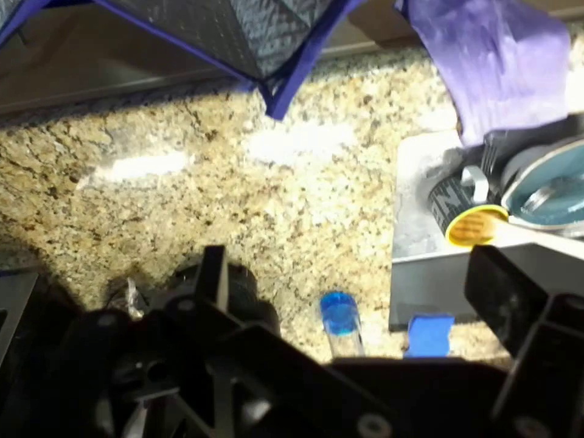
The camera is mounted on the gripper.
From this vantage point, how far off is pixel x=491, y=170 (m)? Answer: About 0.521 m
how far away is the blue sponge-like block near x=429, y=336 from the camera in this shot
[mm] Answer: About 729 mm
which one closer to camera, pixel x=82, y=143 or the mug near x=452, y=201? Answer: Pixel x=82, y=143
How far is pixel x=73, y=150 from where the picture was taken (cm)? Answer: About 44.9 cm
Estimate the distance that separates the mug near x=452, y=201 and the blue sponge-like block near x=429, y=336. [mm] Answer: About 303 mm
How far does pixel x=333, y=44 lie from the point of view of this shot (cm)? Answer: About 43.5 cm
